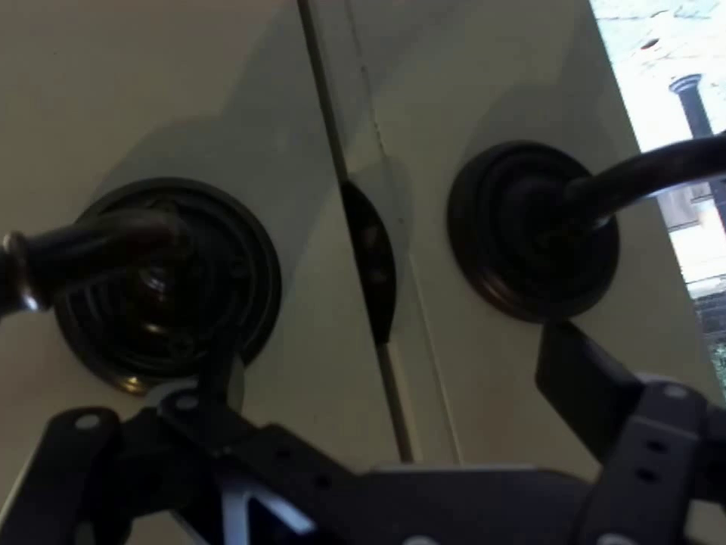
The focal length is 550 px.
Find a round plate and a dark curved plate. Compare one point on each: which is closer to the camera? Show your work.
Round plate: at (253, 250), depth ≈ 17.2 cm
Dark curved plate: at (373, 260), depth ≈ 19.3 cm
Compare the depths: 17.2 < 19.3
Answer: round plate
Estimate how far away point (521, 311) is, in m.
0.194
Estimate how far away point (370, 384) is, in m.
0.181
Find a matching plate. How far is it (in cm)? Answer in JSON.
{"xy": [495, 258], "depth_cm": 19.3}
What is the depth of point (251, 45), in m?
0.202
